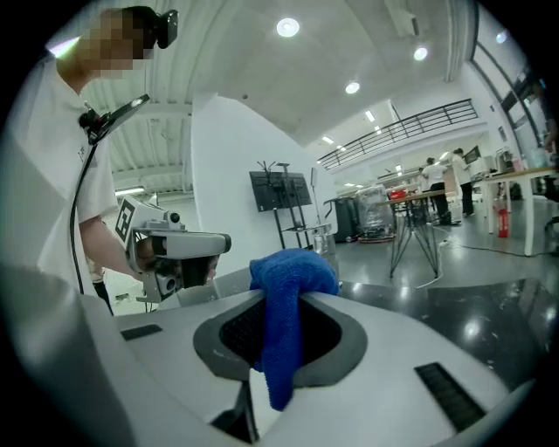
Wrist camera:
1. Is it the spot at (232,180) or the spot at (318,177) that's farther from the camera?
the spot at (318,177)
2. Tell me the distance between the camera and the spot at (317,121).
5.33 m
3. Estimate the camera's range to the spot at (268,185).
1.93 m
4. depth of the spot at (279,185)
2.14 m
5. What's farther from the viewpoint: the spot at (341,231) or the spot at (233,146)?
the spot at (341,231)
